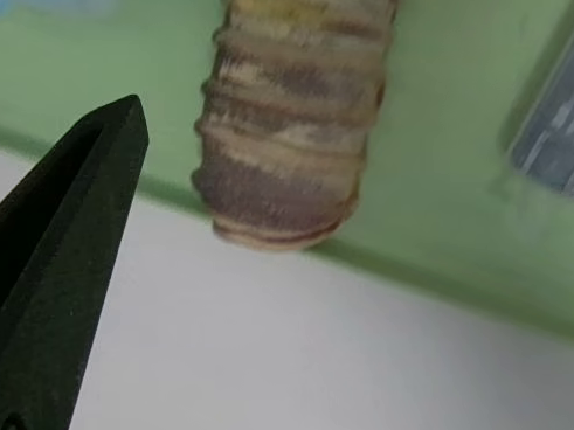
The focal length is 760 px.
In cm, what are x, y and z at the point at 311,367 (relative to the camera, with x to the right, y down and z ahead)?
(1.2, 6.7, 34.2)

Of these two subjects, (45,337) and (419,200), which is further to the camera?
(419,200)

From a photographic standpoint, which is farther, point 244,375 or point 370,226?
point 244,375

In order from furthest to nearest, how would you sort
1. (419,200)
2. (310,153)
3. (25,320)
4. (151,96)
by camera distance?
(151,96)
(419,200)
(310,153)
(25,320)

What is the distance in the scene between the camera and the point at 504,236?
0.303 m

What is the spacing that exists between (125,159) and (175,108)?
0.743ft

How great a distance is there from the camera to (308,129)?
10.89 inches

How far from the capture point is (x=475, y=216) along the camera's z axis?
0.305 metres

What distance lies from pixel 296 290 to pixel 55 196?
0.244 metres

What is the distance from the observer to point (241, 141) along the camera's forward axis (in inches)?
11.19

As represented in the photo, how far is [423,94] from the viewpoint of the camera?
0.988 feet

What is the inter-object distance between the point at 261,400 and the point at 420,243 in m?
0.105

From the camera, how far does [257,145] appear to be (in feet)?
0.925

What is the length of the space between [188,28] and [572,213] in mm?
177

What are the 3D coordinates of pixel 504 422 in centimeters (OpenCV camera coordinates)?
(9.2, 8.8, 32.0)

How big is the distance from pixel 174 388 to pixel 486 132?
0.609 ft

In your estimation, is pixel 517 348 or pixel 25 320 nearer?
pixel 25 320

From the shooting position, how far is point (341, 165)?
284 mm

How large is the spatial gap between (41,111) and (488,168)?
201mm

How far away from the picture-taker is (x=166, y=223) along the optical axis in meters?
0.349

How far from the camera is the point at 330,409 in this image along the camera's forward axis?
34.4cm

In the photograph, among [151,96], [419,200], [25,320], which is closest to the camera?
[25,320]

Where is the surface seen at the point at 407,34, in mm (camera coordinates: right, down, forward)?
(49, -73, 298)
